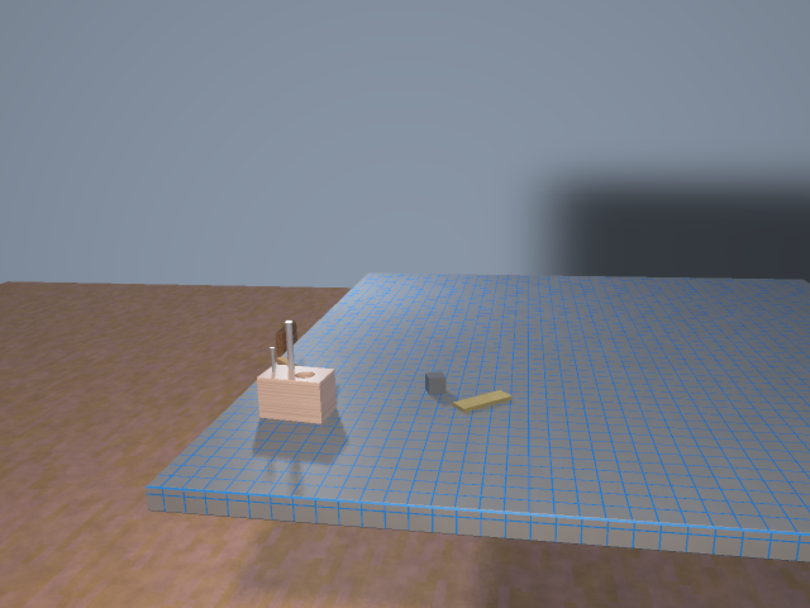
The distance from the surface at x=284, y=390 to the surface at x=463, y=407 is 9.0 inches.
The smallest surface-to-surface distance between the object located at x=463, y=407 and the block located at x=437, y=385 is 1.6 inches.
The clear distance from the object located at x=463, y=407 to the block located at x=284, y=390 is 6.0 inches.
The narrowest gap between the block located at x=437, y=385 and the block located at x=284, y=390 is 5.1 inches.
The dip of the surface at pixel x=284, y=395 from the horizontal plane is 90 deg.
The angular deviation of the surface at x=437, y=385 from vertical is 1 deg.
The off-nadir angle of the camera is 75 deg.
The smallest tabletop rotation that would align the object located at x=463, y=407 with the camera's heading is 60 deg.
